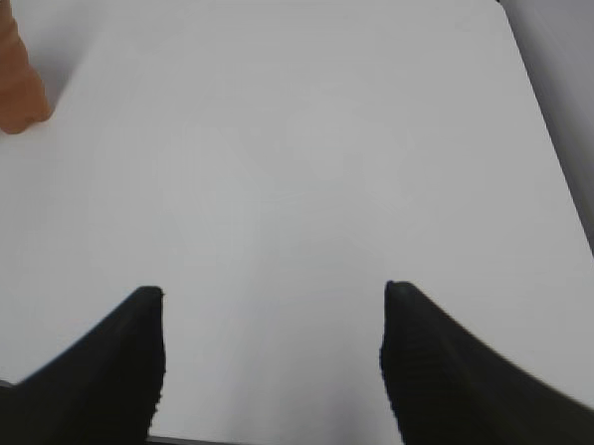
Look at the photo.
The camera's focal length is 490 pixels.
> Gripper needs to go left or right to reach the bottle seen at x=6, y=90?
left
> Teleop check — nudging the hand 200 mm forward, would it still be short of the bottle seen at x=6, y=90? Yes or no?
yes
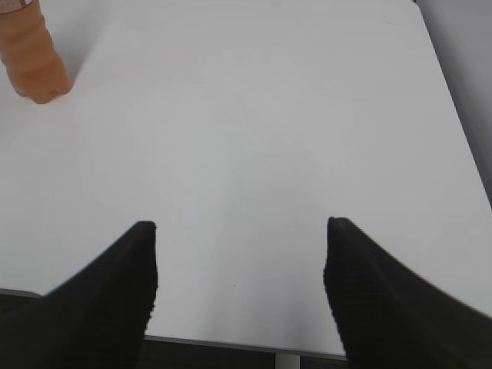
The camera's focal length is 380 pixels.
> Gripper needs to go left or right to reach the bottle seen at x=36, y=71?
left
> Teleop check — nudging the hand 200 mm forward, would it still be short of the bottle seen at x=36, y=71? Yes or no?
yes
